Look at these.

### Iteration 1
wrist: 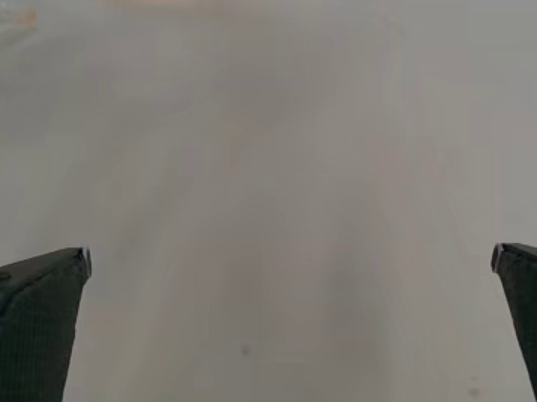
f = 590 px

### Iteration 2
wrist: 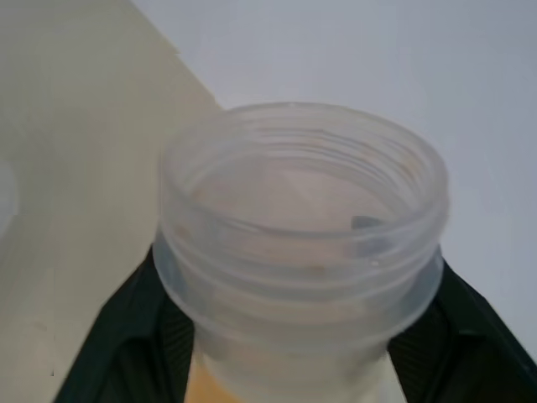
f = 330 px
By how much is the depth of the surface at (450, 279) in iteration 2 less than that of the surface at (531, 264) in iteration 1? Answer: 0.022 metres
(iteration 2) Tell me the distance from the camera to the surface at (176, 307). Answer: ~0.063 metres
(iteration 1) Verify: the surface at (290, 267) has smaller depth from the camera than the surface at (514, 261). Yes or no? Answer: no
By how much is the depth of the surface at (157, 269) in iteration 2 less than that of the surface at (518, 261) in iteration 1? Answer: 0.029 metres
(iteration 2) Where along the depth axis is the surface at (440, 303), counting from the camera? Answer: ~0.064 metres
